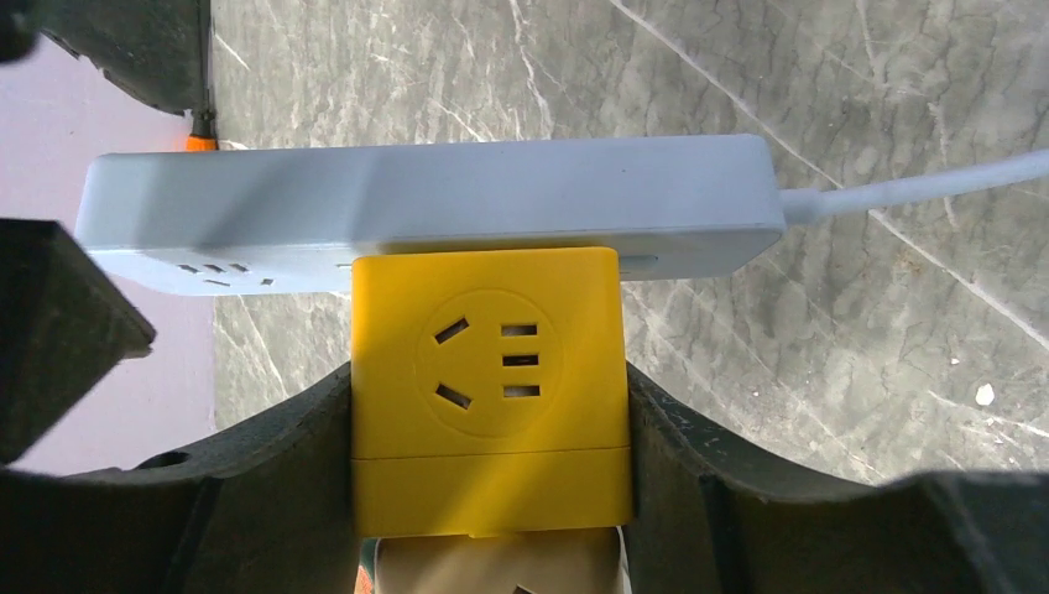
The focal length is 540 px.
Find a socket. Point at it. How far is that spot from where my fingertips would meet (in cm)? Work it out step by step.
Where the fingertips would meet: at (501, 363), depth: about 14.9 cm
Socket: at (282, 213), depth: about 12.1 cm
Ahead = object depth - fingertip depth = 12.1 - 14.9 = -2.8 cm
Right of the fingertips: about -4.9 cm
Down from the fingertips: about -3.7 cm
Distance = sqrt(ahead^2 + right^2 + down^2) = sqrt((-2.8)^2 + (-4.9)^2 + (-3.7)^2) = 6.7 cm
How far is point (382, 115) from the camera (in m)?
0.352
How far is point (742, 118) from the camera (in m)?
0.226
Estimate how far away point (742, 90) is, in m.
0.224
